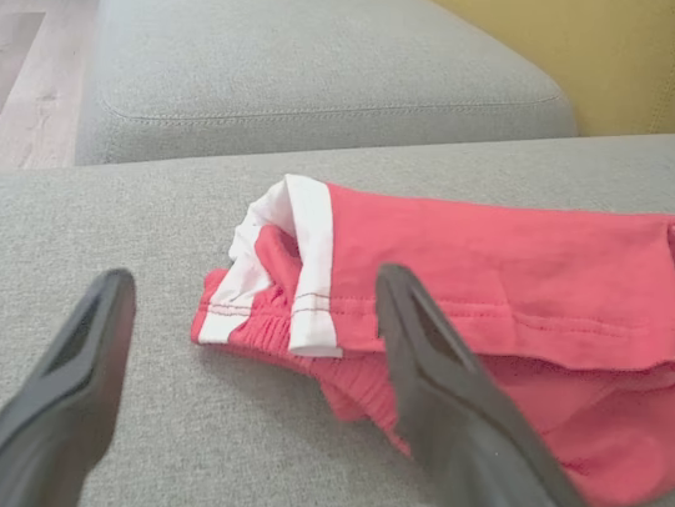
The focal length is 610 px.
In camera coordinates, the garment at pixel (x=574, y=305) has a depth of 9.1 in.
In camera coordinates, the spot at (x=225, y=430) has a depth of 9.0 in.
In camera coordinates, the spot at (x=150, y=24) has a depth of 29.9 in.
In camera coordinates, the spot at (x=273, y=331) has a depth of 9.0 in.
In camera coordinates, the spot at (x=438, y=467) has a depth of 3.3 in.
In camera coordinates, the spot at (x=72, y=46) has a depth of 71.0 in.
